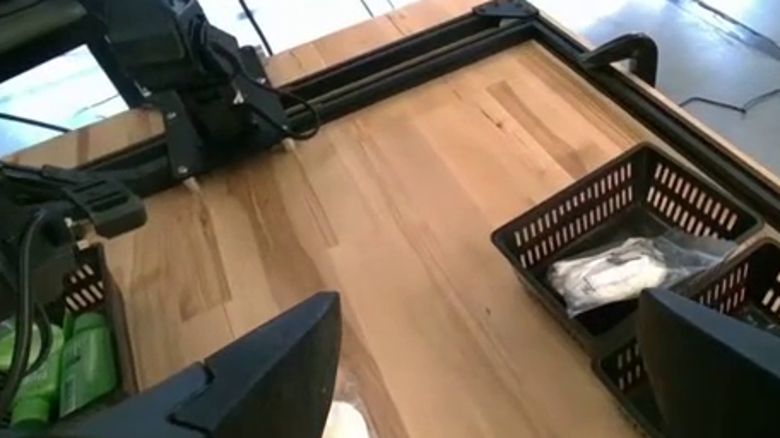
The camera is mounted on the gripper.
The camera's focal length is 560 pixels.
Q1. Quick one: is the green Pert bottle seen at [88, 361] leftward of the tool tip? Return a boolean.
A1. true

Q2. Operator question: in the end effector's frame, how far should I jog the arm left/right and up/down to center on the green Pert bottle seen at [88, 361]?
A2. left: 275 mm, down: 188 mm

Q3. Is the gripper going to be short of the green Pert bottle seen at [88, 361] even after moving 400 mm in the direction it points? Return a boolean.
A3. false

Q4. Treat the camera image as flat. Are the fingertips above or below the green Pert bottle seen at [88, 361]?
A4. above

